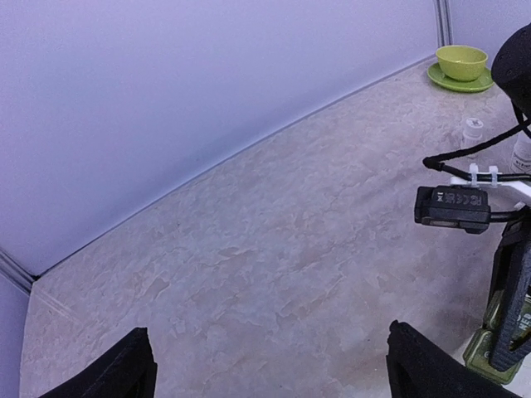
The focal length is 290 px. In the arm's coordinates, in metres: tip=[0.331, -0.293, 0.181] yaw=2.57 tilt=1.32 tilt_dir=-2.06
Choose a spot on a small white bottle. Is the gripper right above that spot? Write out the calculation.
Small white bottle: pixel (473, 133)
Where the gripper would land: below the image
Error right in the image ≈ 0.247 m
Error up in the image ≈ 0.253 m
Image right, in the arm's axes = (cos(yaw), sin(yaw)) = (cos(2.57), sin(2.57)) = (-0.841, 0.541)
Image up, in the arm's axes = (-sin(yaw), cos(yaw)) = (-0.541, -0.841)
Move = error right * image right + error up * image up = 0.247 * (-0.841, 0.541) + 0.253 * (-0.541, -0.841) = (-0.345, -0.079) m
New position = tip + move = (0.331, -0.293) + (-0.345, -0.079) = (-0.014, -0.372) m
Distance to move = sqrt((-0.345)^2 + (-0.079)^2) = 0.354 m
Lined up (within 0.02 m)? 0.354 >= 0.02, so no
